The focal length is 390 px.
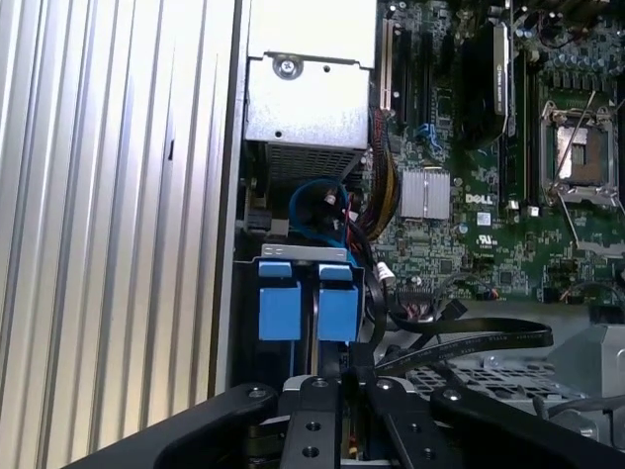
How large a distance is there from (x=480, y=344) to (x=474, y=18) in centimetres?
31.7

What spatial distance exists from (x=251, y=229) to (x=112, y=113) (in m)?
0.23

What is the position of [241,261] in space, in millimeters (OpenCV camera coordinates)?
(-37, 14, 207)

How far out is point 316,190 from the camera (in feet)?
0.89

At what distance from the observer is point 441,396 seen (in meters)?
0.11

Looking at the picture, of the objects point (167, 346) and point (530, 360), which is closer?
point (167, 346)

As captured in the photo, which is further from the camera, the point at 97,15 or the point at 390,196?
the point at 97,15

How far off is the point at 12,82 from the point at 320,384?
15.47 inches

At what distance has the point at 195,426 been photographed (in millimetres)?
91

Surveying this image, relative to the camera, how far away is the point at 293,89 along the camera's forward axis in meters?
0.20

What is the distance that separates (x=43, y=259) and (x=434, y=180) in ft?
1.13

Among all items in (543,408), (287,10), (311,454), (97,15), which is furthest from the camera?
(97,15)

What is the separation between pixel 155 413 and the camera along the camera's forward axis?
0.33 metres

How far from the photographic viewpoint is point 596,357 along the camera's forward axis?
276 millimetres

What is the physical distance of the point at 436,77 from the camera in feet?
1.18

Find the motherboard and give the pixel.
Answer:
(490,174)

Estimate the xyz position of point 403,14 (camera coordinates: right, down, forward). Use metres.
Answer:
(0.085, -0.203, 0.360)

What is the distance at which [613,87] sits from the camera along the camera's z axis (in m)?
0.38
